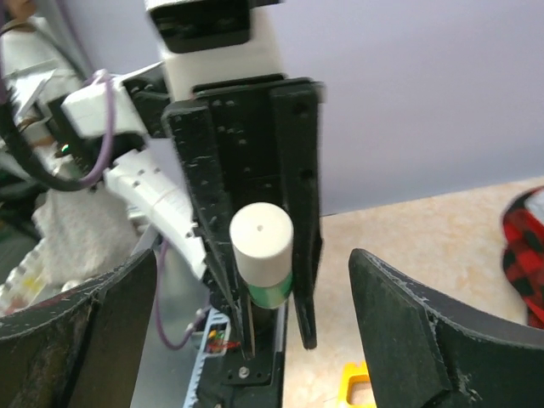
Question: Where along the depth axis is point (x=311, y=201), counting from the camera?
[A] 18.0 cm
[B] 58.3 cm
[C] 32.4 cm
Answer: A

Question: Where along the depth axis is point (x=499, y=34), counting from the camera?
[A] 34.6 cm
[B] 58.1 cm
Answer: B

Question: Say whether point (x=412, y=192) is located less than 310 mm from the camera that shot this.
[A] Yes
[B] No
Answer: B

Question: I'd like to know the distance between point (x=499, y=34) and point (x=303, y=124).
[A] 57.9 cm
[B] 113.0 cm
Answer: A

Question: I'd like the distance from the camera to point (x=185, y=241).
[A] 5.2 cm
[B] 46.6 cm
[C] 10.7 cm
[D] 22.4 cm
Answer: B

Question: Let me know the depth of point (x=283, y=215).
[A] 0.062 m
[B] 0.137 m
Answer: B

